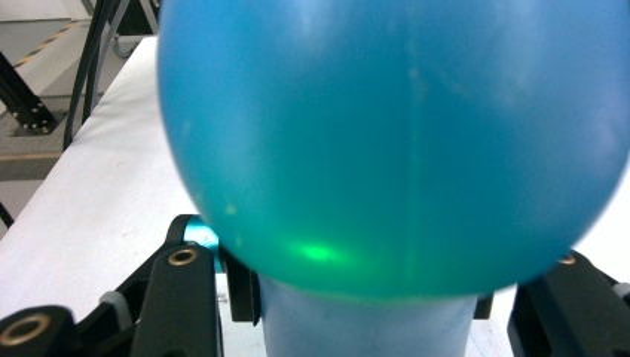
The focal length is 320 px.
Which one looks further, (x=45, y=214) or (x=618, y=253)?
(x=45, y=214)

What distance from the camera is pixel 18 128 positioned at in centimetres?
149.8

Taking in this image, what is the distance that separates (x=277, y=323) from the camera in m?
0.081

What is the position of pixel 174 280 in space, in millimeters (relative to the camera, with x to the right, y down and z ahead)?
(-28, 20, 64)

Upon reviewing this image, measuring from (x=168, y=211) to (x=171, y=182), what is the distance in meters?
0.032

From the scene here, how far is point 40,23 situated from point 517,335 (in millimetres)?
3413

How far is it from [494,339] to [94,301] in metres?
0.227

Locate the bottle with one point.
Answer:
[387,140]

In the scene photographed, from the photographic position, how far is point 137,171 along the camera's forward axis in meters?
0.270

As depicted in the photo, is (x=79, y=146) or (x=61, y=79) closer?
(x=79, y=146)

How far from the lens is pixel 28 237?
22.7cm

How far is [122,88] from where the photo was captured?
37.0 centimetres

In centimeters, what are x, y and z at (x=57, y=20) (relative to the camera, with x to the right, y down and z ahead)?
(-199.0, -122.1, 248.2)

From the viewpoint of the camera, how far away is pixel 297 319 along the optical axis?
73mm

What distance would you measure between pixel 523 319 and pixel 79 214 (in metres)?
0.279

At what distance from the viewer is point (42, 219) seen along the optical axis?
0.239m

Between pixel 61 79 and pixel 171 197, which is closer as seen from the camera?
pixel 171 197

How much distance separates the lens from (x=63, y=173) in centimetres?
27.5
